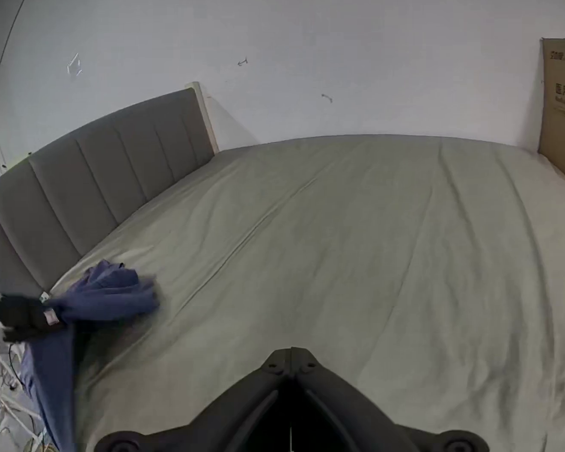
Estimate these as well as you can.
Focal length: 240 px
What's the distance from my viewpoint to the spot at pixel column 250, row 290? About 32.9 cm.
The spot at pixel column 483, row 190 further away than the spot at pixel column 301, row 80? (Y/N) N.
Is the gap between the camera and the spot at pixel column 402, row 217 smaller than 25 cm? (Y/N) N.
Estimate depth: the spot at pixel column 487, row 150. About 62.1 cm.
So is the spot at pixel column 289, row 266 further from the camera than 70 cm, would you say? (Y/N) N.
